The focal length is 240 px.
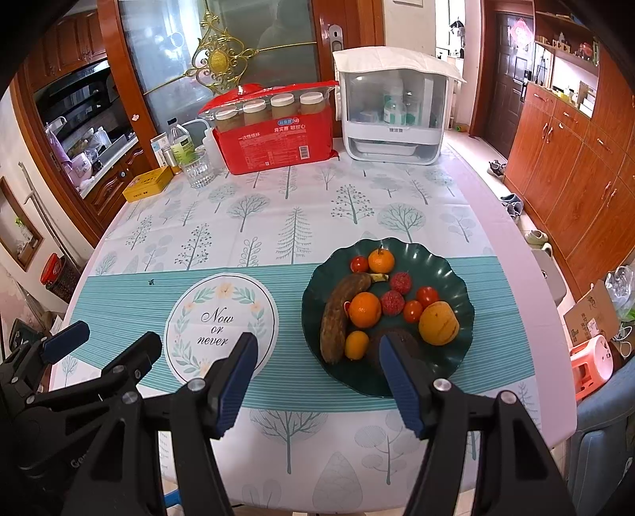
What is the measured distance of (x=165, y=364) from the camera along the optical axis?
309mm

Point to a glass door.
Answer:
[238,60]

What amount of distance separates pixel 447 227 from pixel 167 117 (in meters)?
0.919

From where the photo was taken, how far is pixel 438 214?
438 mm

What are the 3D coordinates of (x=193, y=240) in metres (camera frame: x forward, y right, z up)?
(0.465, -0.265, 0.068)

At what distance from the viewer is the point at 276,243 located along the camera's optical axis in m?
0.431

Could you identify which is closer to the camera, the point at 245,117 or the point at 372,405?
the point at 372,405

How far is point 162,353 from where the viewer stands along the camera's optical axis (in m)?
0.321

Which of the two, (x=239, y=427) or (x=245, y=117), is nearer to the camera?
(x=239, y=427)

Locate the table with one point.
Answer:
(278, 206)

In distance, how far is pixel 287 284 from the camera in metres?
0.378

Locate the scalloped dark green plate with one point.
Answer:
(457, 274)

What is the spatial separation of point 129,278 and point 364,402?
1.726 ft

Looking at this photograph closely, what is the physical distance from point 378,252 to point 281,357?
0.201m

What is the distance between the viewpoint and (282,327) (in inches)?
13.25

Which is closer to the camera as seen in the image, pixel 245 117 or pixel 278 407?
pixel 278 407

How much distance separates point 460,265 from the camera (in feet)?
1.193

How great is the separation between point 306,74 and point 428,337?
0.747m

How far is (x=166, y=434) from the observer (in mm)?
242

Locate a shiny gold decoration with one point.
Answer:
[217,60]

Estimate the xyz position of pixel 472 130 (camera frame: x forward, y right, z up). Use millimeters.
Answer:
(2269, 1989, 1839)
